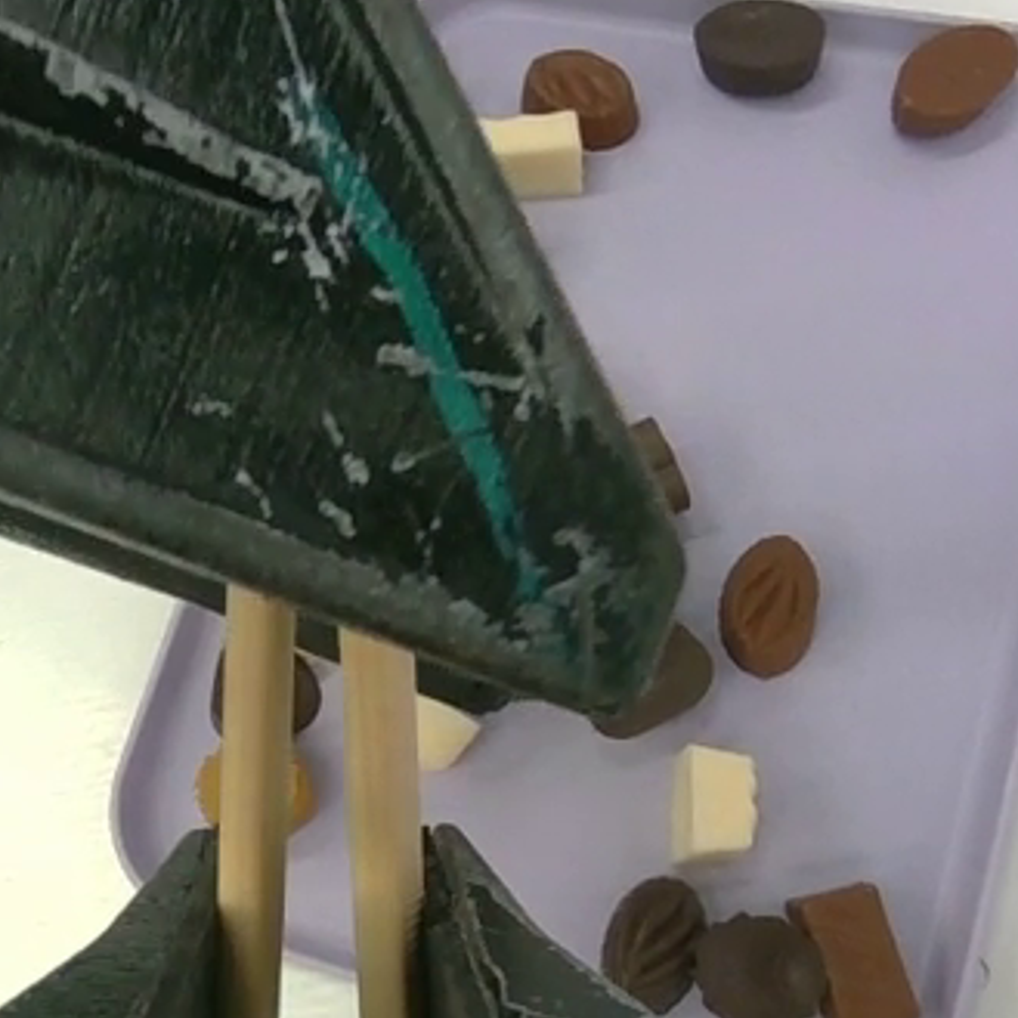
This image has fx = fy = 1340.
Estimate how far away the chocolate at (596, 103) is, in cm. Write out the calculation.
Actual size ≈ 3.8 cm
Endpoints: (531, 62), (635, 128)
Size in the image = sqrt((635 - 531)^2 + (128 - 62)^2) = 123 px
Distance from the camera = focal length * actual size / size in the image = 1340 * 3.8 / 123 = 41.4 cm
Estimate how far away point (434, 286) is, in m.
0.084
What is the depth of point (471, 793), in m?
0.360
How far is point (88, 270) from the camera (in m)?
0.082
